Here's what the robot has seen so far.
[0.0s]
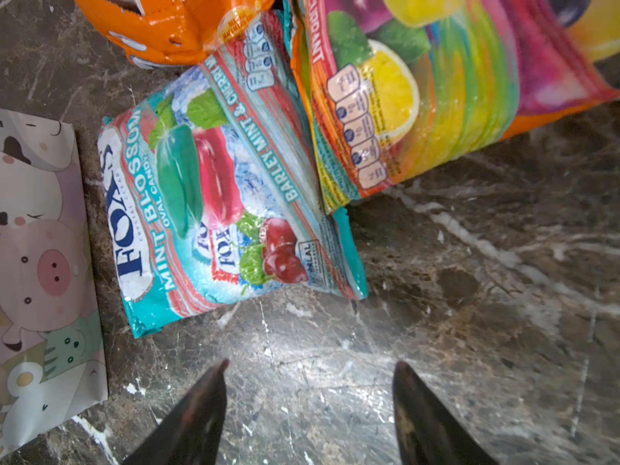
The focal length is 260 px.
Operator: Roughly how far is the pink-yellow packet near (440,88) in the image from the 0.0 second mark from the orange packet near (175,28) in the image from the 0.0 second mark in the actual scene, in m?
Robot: Approx. 0.126 metres
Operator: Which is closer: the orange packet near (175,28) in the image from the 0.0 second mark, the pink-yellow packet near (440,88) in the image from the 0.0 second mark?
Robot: The pink-yellow packet
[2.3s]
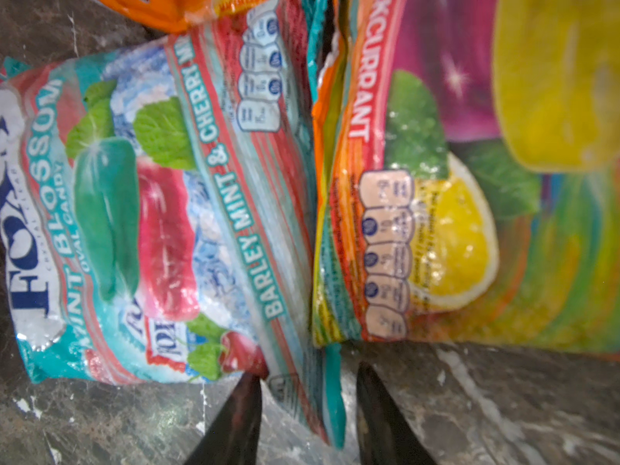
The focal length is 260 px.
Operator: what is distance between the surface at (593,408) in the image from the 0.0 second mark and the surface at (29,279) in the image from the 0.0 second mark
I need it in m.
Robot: Approx. 0.297 metres
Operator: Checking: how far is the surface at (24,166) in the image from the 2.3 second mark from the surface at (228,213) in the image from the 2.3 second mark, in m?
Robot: Approx. 0.087 metres
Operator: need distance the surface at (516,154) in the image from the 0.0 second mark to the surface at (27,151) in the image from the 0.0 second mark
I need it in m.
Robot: Approx. 0.289 metres
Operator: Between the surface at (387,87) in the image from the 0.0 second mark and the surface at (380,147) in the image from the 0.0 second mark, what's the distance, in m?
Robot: Approx. 0.018 metres
